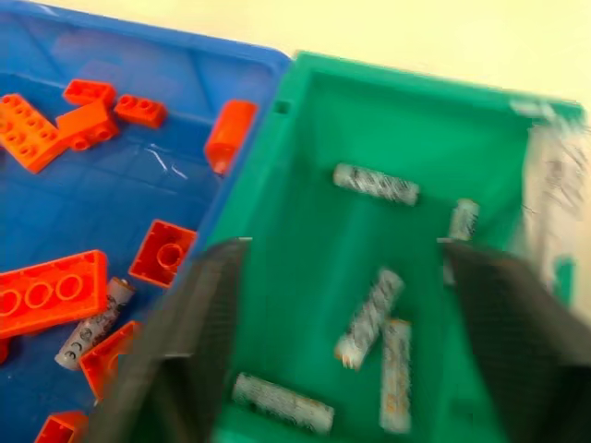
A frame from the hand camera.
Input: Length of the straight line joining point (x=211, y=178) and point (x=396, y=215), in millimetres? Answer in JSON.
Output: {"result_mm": 116}
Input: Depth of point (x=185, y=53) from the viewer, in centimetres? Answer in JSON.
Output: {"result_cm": 20.2}
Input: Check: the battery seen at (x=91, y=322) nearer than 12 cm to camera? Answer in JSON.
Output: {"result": false}
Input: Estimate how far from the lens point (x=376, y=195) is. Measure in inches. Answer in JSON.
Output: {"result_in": 8.4}
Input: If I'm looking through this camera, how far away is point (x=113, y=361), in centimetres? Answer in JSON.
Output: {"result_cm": 17.7}
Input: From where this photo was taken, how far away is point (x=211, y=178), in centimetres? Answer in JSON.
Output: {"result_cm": 23.2}
